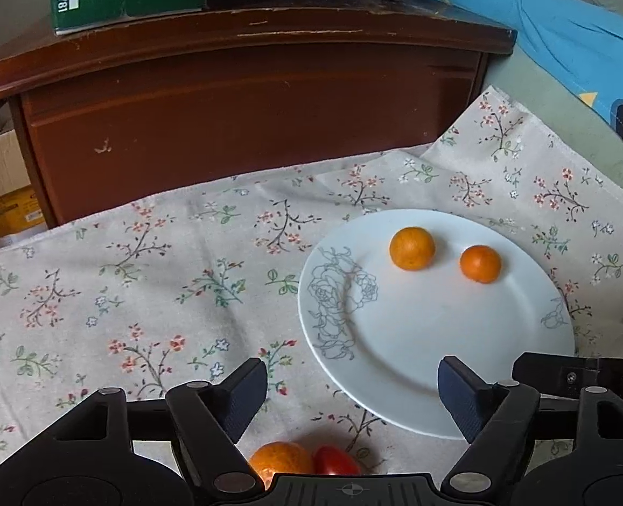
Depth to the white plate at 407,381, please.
~23.0 cm.
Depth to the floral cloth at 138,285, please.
~27.7 cm.
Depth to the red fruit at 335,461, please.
~18.3 cm.
